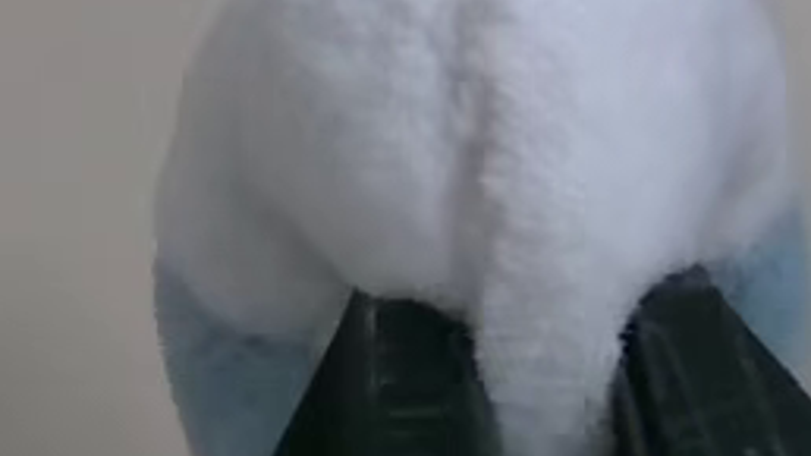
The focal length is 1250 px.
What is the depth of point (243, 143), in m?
0.089
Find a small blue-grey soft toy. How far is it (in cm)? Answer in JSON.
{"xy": [491, 102], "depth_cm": 7.6}
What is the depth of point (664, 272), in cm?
7.8
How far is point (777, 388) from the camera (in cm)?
7.1
